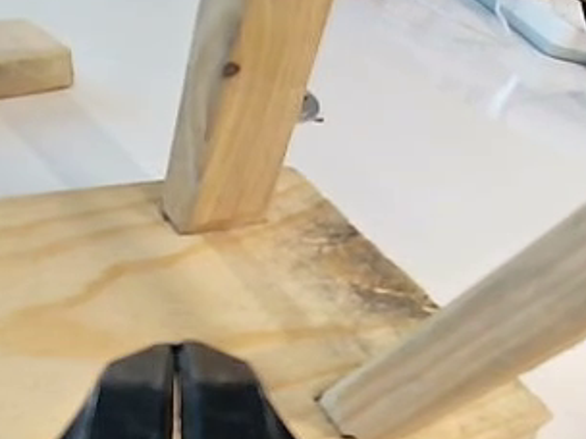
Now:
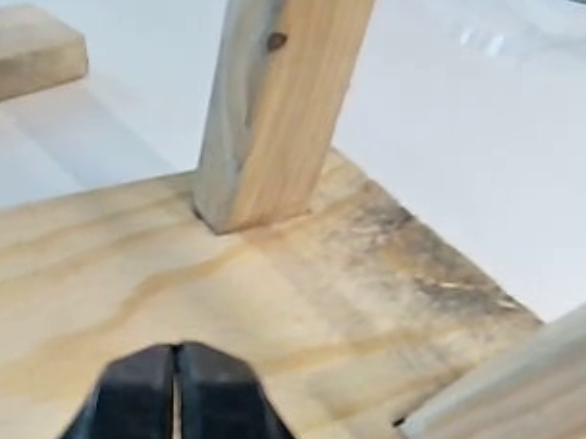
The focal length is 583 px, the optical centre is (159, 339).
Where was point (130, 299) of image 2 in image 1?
[97, 281]
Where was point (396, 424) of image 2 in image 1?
[316, 398]
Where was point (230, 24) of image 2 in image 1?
[196, 53]
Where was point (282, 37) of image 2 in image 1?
[235, 67]
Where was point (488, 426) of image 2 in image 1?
[383, 393]
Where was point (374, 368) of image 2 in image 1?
[305, 352]
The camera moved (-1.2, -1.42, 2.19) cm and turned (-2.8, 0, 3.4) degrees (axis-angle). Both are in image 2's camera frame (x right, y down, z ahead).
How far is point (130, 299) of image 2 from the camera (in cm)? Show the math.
Same point in image 1: (97, 281)
Lens distortion: small
With the camera's turn undone = (97, 281) rotated by (2.8, 0, -3.4) degrees = (92, 256)
Shift in y = 256 - 299 = -43 px
Pixels from centre = 256 - 339 = -83 px
Depth = (focal length * move down - pixels from centre * move ahead) / shift = (583 * (-1.42) - (-83) * 2.19) / (-43) = (-827.86 - (-181.77)) / (-43) = -646.09 / (-43) = 15.0 cm
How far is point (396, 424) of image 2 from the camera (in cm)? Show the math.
Same point in image 1: (316, 398)
Lens distortion: small
With the camera's turn undone = (316, 398) rotated by (2.8, 0, -3.4) degrees = (318, 360)
Shift in x = 318 - 396 = -78 px
Pixels from centre = 318 - 159 = 159 px
Depth = (focal length * move right - pixels from centre * move ahead) / shift = (583 * (-1.2) - 159 * 2.19) / (-78) = (-699.6 - 348.21) / (-78) = -1047.81 / (-78) = 13.4 cm
